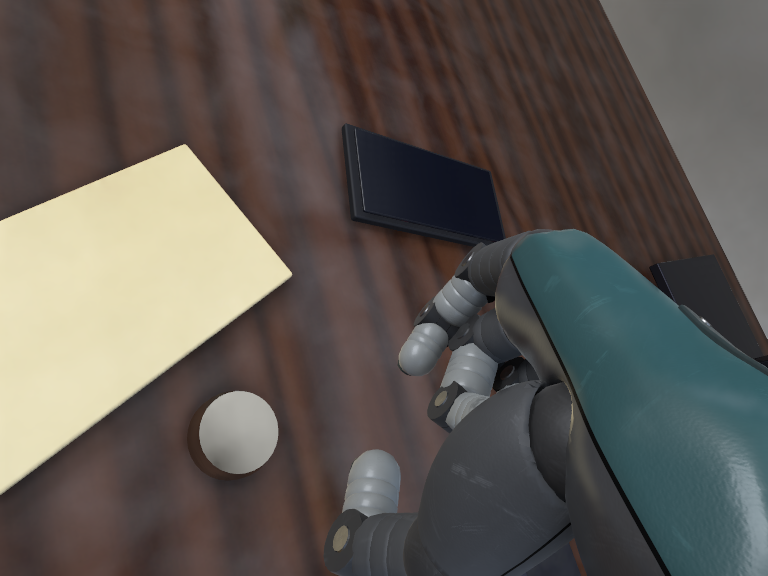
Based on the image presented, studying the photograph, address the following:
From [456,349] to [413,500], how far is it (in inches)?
8.03

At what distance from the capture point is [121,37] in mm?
354

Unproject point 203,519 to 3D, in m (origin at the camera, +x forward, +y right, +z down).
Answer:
(0.274, -0.094, 0.121)

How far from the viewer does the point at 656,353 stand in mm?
85

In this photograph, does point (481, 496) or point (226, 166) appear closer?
point (481, 496)

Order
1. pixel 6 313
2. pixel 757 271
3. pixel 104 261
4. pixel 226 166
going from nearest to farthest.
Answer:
pixel 6 313
pixel 104 261
pixel 226 166
pixel 757 271

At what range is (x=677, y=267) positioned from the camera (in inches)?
26.53

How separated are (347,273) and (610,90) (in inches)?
24.86

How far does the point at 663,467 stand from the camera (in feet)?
0.234

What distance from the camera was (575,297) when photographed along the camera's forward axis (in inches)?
4.17

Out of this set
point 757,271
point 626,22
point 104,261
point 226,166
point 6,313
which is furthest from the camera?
point 626,22

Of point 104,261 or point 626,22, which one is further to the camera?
point 626,22

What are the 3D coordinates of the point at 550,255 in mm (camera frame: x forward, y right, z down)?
(122, 39, -8)

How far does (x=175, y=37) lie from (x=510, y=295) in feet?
1.188

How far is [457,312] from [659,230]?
64.0 centimetres

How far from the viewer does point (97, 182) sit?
0.979 ft

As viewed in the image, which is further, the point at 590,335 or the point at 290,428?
the point at 290,428

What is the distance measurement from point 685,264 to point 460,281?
2.057 feet

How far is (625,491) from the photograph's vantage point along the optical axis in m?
0.073

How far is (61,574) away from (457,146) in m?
0.452

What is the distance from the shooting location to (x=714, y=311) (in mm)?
687

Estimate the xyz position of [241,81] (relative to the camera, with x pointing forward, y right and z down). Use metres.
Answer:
(0.399, -0.108, -0.157)

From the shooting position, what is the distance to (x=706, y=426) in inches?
2.79
